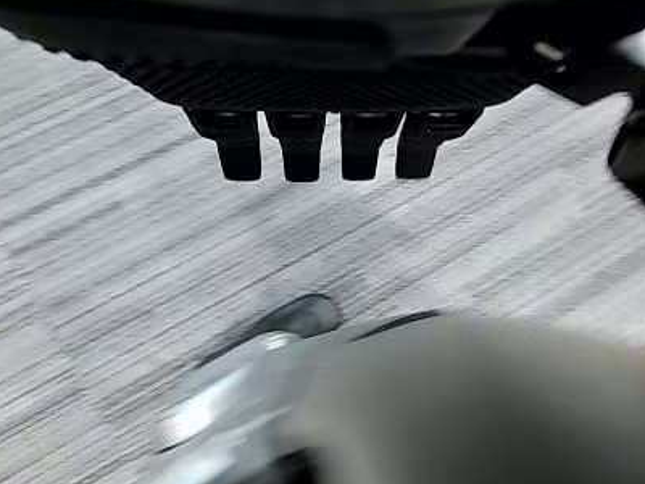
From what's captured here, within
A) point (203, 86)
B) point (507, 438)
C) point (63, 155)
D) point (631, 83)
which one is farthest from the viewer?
point (63, 155)

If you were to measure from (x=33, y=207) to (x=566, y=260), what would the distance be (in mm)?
669

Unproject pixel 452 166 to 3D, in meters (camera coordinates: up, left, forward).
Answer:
(0.099, -0.172, 0.640)

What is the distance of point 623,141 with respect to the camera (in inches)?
4.51

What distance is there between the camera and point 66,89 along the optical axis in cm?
58.3

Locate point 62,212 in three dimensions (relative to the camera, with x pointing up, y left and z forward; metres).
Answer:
(0.034, 0.297, 0.573)

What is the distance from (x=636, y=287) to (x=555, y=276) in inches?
4.90

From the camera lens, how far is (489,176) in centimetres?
64.7

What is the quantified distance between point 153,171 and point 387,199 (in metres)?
0.288

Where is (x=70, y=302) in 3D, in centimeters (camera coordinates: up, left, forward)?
(-6.9, 28.5, 57.0)

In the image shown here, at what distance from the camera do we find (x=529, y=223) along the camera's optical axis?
0.652m

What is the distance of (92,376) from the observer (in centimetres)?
57.0

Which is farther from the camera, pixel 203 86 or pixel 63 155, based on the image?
pixel 63 155

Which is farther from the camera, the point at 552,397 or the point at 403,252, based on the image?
the point at 403,252

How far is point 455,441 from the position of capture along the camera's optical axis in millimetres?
134

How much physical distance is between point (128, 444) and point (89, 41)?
599 mm

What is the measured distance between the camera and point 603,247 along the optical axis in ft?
2.186

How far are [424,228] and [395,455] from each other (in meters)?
0.515

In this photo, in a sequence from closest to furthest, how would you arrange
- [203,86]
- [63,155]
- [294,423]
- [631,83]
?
[203,86]
[631,83]
[294,423]
[63,155]

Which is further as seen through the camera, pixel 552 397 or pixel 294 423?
pixel 294 423

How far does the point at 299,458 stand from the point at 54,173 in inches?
20.84

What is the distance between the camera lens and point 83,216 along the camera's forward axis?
22.68 inches

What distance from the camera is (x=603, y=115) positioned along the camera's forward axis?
0.676 meters
